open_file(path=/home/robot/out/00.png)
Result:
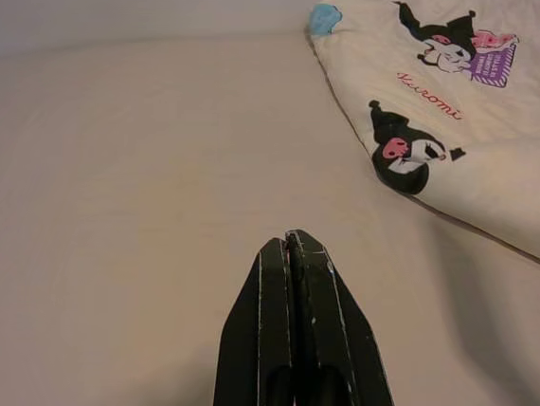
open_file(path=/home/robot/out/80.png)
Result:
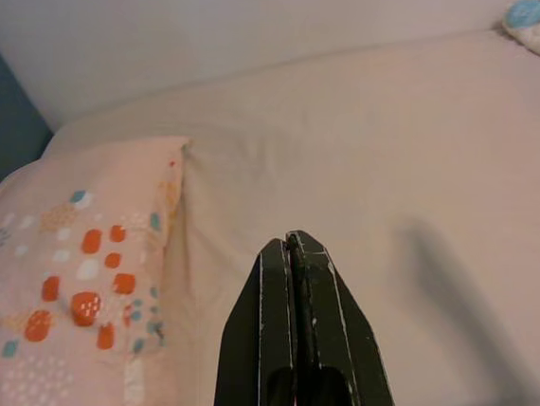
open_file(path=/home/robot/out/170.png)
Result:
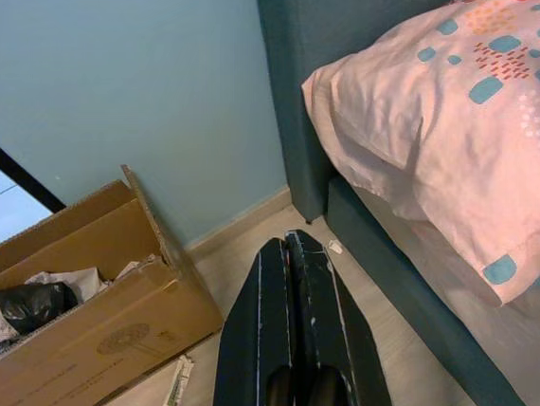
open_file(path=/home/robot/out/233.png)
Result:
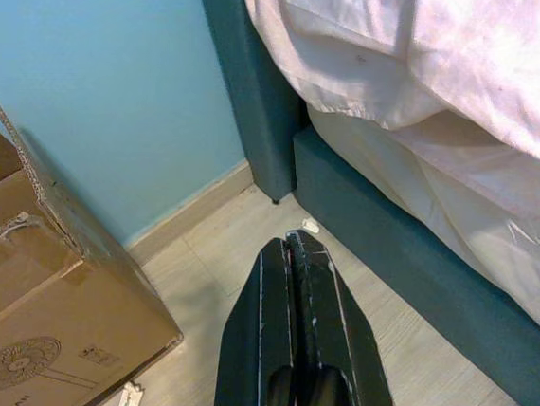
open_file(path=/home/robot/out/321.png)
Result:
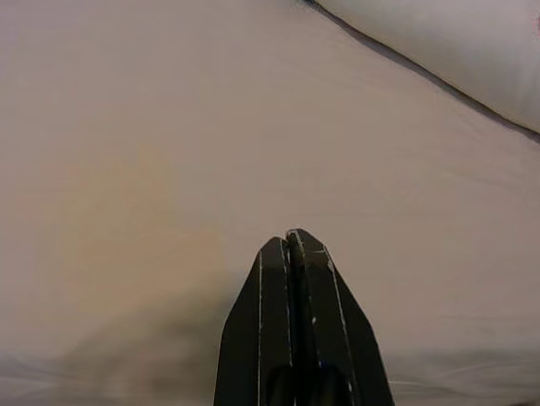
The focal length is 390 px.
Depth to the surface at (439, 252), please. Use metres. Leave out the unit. 0.266
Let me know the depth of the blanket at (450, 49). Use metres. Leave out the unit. 0.325
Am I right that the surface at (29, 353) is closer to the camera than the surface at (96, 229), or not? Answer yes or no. yes
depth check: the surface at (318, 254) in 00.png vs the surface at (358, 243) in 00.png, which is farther surface at (358, 243) in 00.png
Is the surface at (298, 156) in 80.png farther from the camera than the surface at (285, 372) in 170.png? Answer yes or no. yes
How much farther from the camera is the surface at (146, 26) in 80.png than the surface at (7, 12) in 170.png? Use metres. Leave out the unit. 0.468
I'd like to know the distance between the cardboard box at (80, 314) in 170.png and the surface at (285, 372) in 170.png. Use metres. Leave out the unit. 0.520
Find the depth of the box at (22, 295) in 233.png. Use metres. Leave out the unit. 0.368
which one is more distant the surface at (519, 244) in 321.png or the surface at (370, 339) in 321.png surface at (519, 244) in 321.png
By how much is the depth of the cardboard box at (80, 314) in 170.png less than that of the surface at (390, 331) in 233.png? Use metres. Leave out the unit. 0.155
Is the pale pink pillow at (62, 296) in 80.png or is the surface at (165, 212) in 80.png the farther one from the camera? surface at (165, 212) in 80.png
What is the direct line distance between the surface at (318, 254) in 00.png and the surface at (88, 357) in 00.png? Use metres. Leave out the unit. 0.421
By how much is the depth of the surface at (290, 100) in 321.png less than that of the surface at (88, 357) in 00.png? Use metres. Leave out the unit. 0.099
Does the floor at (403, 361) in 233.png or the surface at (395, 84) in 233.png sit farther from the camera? floor at (403, 361) in 233.png
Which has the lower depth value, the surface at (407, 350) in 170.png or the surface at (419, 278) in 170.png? surface at (419, 278) in 170.png
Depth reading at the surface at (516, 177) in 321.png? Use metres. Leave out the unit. 0.310
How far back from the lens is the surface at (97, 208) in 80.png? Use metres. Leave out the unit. 0.552
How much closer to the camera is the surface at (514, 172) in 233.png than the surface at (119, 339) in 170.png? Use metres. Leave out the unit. 0.348
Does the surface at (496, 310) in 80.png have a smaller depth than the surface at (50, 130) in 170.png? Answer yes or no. yes
